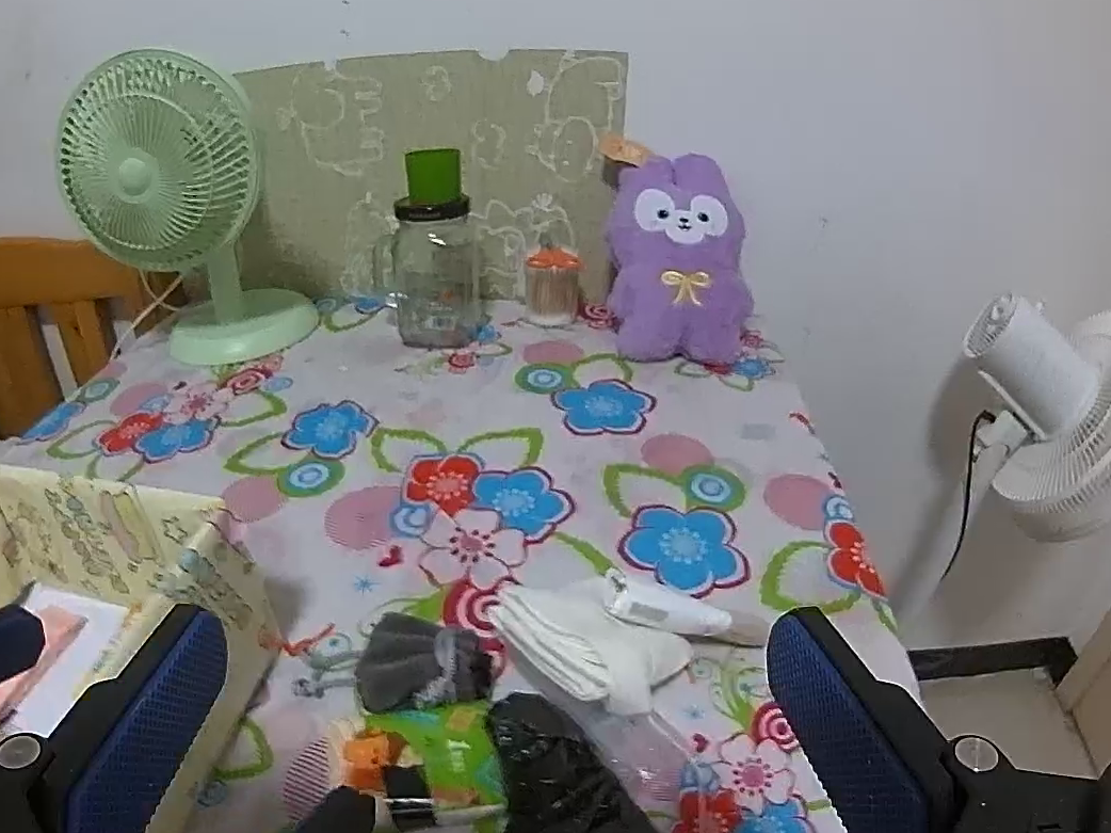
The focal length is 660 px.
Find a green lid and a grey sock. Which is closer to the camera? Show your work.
Green lid: at (433, 176), depth ≈ 56.0 cm
Grey sock: at (421, 660), depth ≈ 27.7 cm
Depths: 27.7 < 56.0
Closer: grey sock
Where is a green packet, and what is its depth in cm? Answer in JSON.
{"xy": [448, 746], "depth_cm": 24.9}
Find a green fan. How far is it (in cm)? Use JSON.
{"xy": [160, 196], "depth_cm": 49.4}
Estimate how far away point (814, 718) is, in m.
0.09
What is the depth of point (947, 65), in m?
0.52
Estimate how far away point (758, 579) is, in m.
0.36
